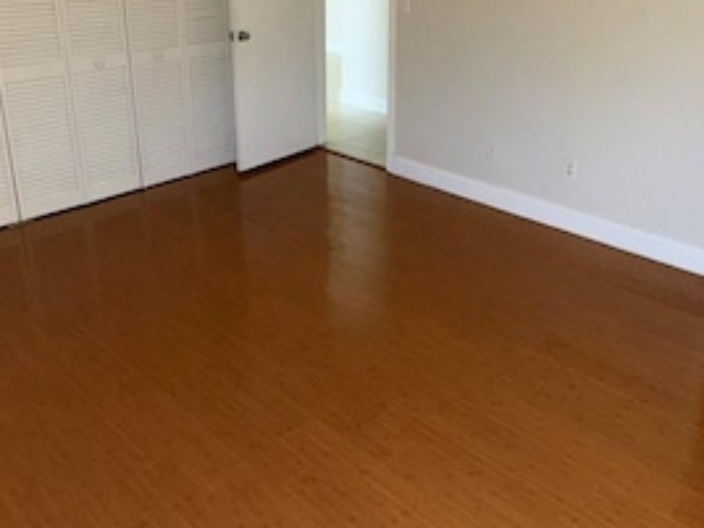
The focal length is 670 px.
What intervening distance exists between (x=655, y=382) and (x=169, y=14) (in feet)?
10.6

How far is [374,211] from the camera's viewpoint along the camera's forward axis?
3.93m

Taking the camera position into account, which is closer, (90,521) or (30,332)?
(90,521)

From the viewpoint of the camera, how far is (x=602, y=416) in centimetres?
239

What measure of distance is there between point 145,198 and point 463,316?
7.15 ft

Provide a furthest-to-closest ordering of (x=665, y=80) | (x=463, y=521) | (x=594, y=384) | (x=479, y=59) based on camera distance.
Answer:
(x=479, y=59)
(x=665, y=80)
(x=594, y=384)
(x=463, y=521)

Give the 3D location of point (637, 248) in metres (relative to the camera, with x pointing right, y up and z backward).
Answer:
(1.45, 0.11, -3.42)

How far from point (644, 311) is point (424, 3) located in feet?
6.91

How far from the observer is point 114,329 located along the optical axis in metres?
2.86

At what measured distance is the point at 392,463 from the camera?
2.21 metres

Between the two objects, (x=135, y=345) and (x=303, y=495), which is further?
(x=135, y=345)

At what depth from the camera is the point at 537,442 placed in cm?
229

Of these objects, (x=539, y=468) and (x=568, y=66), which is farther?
(x=568, y=66)

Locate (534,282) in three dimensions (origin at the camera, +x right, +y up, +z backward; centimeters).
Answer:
(86, -5, -320)

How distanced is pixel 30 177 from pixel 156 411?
194 centimetres

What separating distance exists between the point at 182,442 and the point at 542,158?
2362mm

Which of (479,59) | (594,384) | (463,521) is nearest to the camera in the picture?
(463,521)

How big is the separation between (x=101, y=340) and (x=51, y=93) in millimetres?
1593

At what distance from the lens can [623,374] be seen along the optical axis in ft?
8.50

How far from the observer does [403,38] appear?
3999mm

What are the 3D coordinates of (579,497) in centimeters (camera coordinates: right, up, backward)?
(67, -65, -209)

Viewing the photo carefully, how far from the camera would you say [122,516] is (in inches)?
80.7

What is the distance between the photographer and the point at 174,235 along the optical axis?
3640 millimetres
